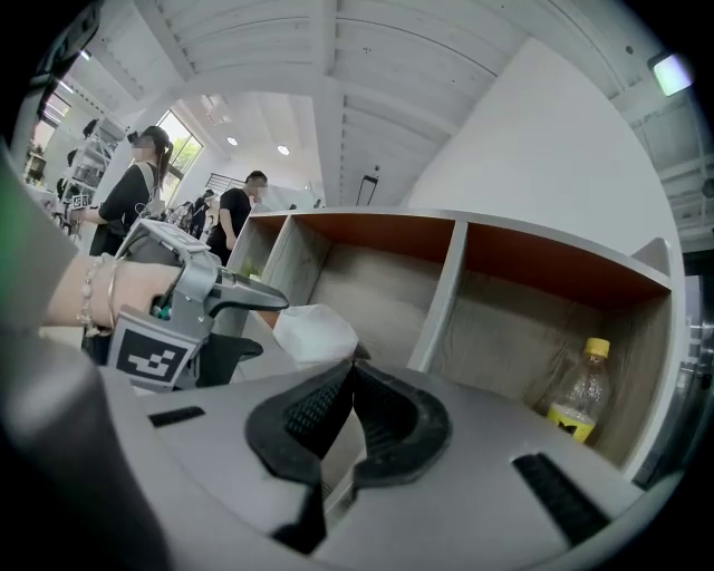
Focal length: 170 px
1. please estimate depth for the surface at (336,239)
37.9 centimetres
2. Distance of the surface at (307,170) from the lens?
512.5 centimetres
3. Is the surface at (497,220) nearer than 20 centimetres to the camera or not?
yes
